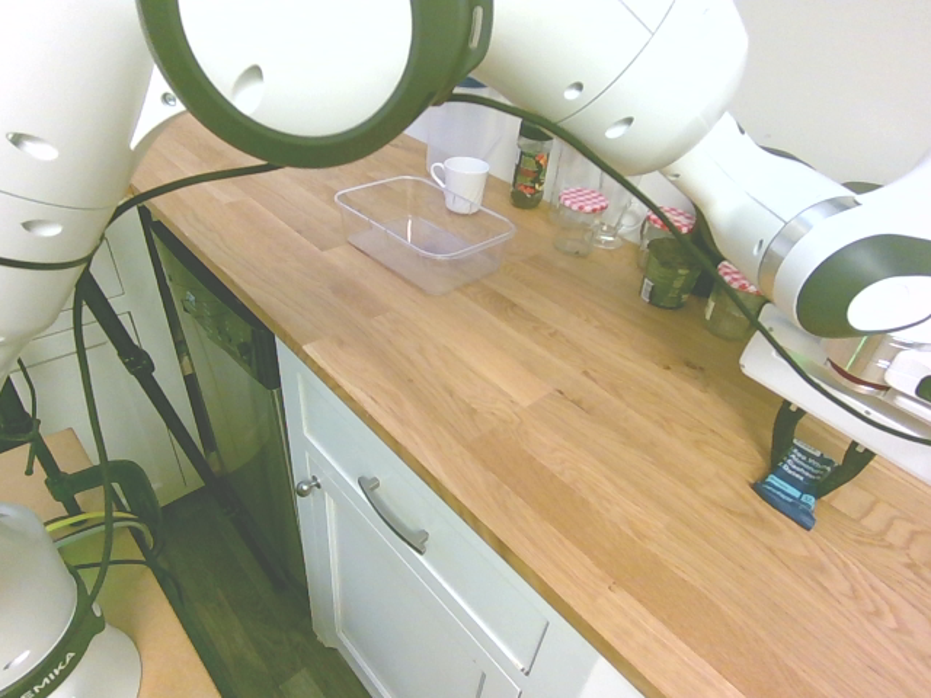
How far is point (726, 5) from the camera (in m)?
0.25
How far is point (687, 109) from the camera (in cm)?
26.9
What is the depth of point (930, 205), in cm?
36.9
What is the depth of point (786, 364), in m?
0.54
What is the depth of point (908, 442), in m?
0.47
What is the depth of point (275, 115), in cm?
18.0
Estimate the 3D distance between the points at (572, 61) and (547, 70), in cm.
1.2
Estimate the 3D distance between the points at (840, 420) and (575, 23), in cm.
45.5
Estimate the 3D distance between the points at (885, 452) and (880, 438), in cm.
1.4
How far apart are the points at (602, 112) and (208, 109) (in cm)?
17.7
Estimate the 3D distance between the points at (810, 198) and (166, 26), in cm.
41.4
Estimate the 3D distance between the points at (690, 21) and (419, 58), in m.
0.14
